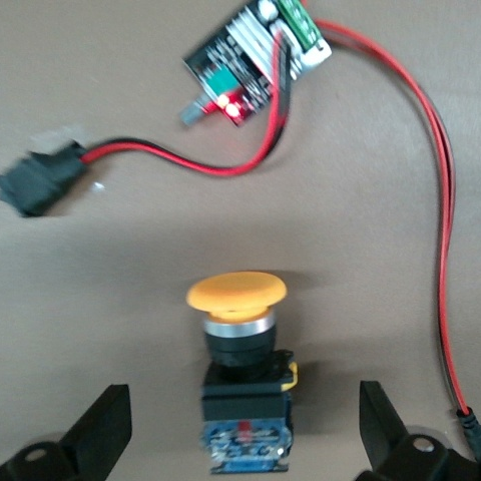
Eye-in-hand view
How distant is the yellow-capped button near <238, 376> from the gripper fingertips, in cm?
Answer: 1.3
